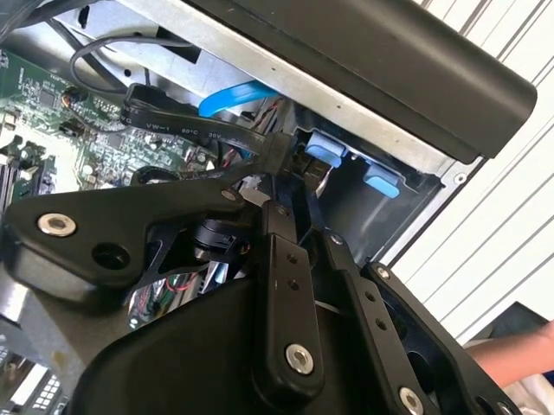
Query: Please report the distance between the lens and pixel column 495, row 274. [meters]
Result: 0.381 m
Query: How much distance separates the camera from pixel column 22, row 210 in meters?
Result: 0.067 m
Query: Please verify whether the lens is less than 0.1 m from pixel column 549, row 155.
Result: No
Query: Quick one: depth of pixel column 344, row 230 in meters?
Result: 0.223 m
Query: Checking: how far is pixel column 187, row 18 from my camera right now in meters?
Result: 0.117 m
